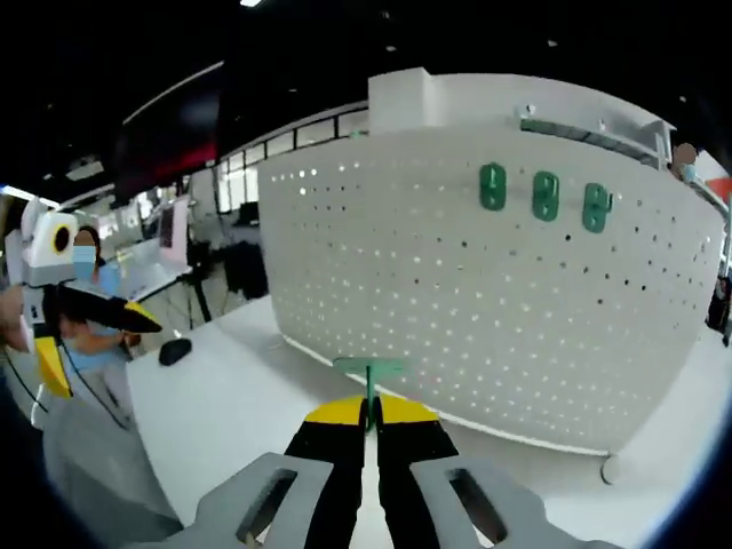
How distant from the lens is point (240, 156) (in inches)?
186.65

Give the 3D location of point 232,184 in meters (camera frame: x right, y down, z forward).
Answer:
(-3.107, -2.226, 4.515)

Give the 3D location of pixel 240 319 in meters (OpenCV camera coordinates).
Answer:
(-0.348, 0.098, 0.580)

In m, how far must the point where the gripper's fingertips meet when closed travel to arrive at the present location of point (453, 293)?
0.151

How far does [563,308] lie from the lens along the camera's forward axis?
0.181 meters

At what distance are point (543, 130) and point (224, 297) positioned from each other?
383.1 centimetres

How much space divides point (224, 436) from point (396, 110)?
2972 millimetres

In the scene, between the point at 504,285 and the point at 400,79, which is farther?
the point at 400,79

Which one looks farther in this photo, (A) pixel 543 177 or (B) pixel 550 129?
(B) pixel 550 129

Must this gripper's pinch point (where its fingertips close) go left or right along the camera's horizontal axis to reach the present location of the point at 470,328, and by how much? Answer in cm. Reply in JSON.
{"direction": "right", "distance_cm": 9.9}

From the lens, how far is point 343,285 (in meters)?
0.341

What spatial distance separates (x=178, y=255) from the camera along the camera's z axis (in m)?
0.639

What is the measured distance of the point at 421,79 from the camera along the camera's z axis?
6.338ft

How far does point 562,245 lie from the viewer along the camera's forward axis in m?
0.167

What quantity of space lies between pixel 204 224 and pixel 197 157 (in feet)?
15.347

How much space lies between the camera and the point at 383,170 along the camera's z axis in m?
0.248

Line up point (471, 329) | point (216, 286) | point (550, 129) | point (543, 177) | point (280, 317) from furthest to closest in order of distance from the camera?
1. point (216, 286)
2. point (550, 129)
3. point (280, 317)
4. point (471, 329)
5. point (543, 177)

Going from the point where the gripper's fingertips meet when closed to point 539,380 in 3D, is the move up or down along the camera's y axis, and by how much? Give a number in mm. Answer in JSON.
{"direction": "down", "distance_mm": 57}

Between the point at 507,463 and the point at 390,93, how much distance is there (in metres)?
3.113

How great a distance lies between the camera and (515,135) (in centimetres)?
15.8

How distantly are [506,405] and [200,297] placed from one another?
1.043m

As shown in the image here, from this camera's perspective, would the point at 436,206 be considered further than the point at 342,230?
No

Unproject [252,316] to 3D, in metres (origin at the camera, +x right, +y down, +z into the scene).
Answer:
(-0.319, 0.089, 0.596)

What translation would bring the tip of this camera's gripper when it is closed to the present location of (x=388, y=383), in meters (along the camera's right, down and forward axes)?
(0.017, 0.102, 0.229)

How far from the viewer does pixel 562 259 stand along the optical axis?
6.72 inches

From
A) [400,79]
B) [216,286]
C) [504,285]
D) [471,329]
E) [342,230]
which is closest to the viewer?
[504,285]

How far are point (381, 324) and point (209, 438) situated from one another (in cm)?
32.1
